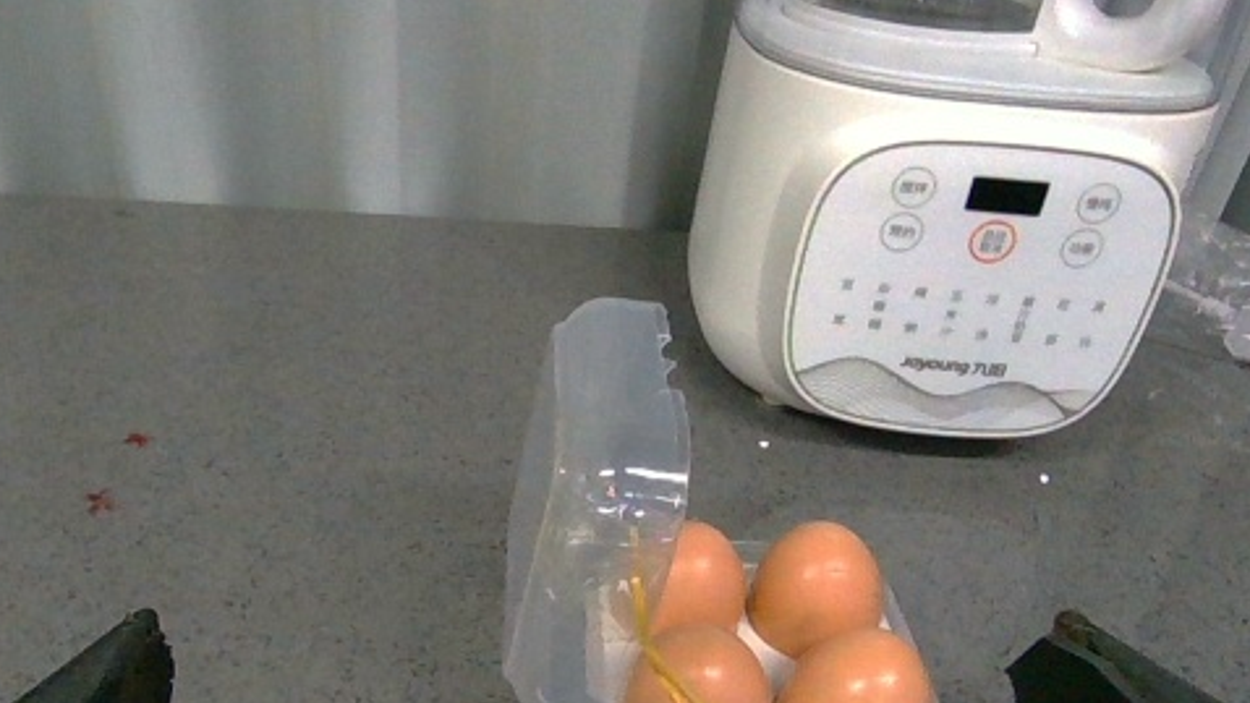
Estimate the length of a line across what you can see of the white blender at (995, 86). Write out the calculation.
True size ≈ 19.5 cm
Edge pixels: (738, 26), (1204, 135)
Size in the image = √((1204 - 738)² + (135 - 26)²) = 479 px
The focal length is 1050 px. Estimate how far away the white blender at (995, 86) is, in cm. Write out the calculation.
Distance = focal length · true size / size in the image = 1050 · 19.5 / 479 = 42.7 cm
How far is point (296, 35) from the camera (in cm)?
65.1
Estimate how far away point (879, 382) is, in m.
0.46
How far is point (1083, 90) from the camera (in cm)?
41.4
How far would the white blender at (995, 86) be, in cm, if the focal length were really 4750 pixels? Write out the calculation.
Distance = focal length · true size / size in the image = 4750 · 19.5 / 479 = 193.4 cm
